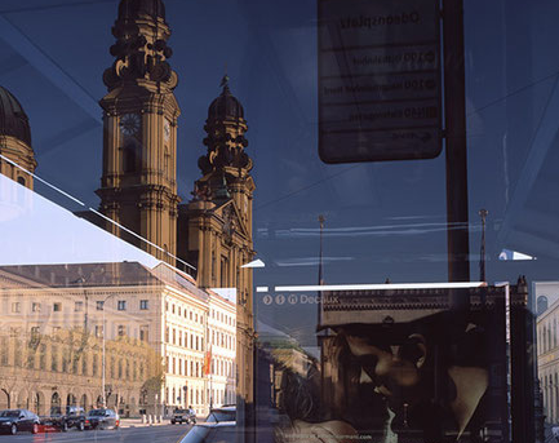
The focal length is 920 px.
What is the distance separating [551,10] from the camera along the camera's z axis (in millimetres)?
3572

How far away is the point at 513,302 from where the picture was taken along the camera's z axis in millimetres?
3933

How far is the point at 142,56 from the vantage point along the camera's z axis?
3.99 metres

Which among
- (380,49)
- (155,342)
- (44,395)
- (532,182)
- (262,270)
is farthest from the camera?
(44,395)

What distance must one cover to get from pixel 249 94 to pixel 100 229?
1545mm

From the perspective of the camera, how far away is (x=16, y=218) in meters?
5.07

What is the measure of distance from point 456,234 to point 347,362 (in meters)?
0.74

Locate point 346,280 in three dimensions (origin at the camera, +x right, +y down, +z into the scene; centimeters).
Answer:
(32, 28, 439)

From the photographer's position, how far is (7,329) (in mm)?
8115

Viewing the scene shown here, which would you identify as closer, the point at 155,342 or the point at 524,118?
the point at 524,118

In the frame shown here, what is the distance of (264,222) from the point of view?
4.81 meters

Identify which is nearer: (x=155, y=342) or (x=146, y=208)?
(x=146, y=208)

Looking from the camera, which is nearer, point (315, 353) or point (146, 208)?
point (315, 353)

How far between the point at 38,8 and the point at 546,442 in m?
3.24

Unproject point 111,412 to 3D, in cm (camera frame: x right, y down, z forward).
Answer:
(-166, 189, 890)

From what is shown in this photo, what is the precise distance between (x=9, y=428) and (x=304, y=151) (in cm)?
2149

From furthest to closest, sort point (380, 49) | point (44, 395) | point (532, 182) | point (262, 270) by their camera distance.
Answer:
point (44, 395)
point (532, 182)
point (262, 270)
point (380, 49)

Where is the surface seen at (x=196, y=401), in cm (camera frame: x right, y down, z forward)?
(-56, 121, 611)

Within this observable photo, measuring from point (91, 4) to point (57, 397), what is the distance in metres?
6.70

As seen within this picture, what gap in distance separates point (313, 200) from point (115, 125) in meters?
1.25

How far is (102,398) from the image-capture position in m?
9.13

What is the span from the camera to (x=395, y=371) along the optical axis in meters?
3.72

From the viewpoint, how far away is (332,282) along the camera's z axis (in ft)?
13.7
